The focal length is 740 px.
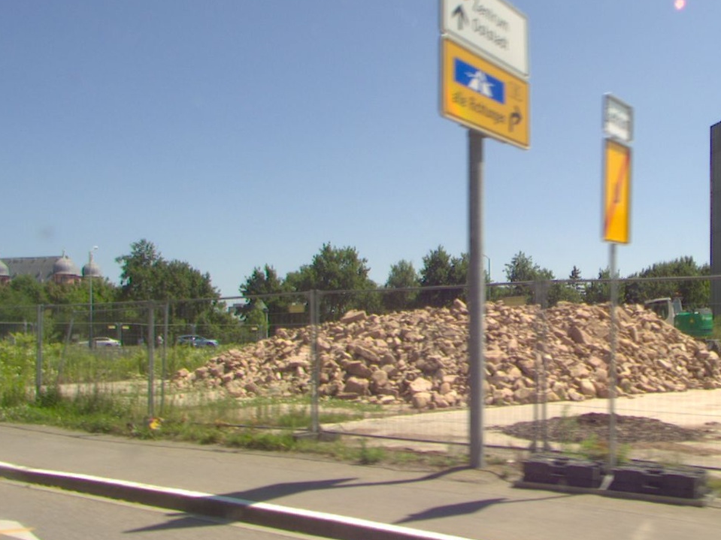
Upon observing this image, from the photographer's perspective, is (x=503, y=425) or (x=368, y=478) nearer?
(x=368, y=478)

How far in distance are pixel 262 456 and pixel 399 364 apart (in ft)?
24.9

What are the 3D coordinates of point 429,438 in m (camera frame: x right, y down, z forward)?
(0.97, 2.30, 10.34)

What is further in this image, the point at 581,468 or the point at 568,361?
the point at 568,361

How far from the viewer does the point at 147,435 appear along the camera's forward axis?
11.7 meters

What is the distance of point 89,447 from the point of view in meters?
11.0

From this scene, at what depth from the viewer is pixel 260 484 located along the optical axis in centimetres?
775

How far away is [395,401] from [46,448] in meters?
6.82

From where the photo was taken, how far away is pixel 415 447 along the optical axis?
962 centimetres

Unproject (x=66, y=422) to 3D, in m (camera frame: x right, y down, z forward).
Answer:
(-4.81, 2.50, 13.32)

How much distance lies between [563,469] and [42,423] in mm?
10061

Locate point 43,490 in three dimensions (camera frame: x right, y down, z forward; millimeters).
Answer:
(-3433, 2362, 8783)

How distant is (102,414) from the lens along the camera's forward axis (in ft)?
42.4

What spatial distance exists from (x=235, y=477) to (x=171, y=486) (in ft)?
2.12

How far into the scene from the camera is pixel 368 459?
339 inches

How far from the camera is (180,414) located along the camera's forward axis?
39.6 feet

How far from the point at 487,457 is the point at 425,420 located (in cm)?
482

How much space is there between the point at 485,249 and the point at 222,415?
5838 millimetres

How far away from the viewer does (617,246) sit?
6.61 meters

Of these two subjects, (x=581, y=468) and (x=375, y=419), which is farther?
(x=375, y=419)

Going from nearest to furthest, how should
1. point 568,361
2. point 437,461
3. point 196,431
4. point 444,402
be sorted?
1. point 437,461
2. point 196,431
3. point 444,402
4. point 568,361

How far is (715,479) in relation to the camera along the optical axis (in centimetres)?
657

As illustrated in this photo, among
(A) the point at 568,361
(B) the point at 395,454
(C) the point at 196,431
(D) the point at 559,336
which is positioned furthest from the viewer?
(D) the point at 559,336
